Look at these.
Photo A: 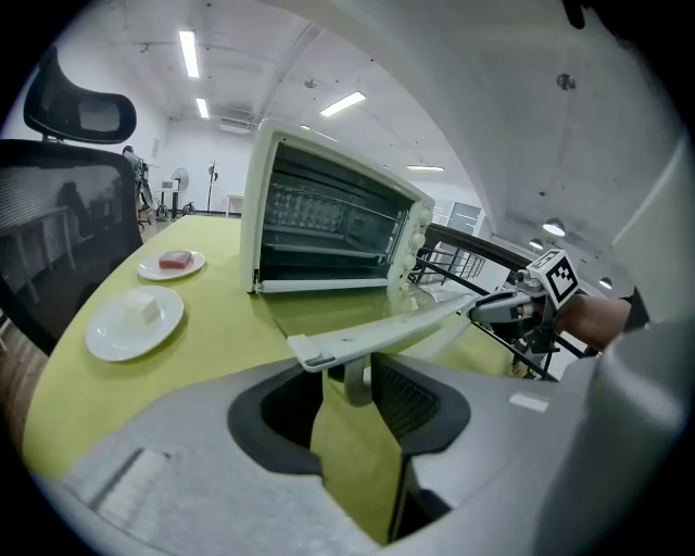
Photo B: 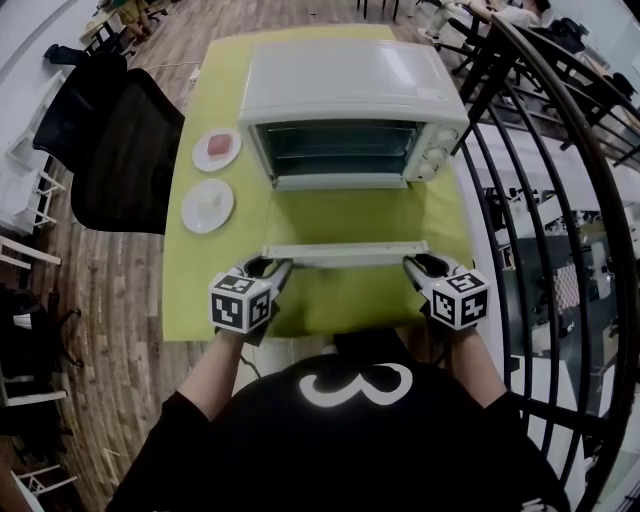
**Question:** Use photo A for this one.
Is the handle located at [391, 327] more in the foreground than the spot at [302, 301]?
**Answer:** Yes.

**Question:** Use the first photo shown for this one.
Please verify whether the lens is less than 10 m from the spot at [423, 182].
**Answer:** Yes.

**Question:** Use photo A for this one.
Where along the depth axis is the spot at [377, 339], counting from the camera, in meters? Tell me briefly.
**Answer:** Estimated at 0.10 m.

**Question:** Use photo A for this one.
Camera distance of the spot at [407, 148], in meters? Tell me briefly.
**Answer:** 3.73 m or so.

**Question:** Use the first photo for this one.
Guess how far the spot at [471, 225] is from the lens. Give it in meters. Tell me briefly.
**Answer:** Around 4.14 m.

